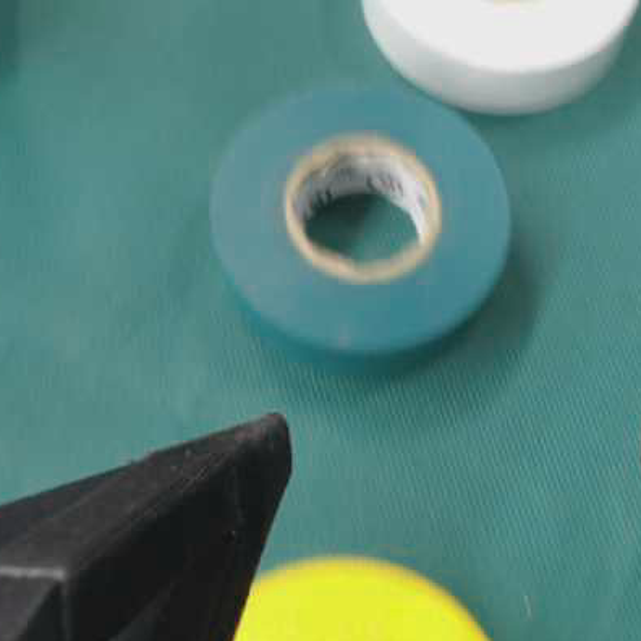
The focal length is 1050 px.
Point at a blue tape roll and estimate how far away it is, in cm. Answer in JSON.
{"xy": [335, 322], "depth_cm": 24.4}
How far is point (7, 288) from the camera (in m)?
0.257
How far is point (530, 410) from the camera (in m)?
0.261
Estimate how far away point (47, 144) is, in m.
0.272
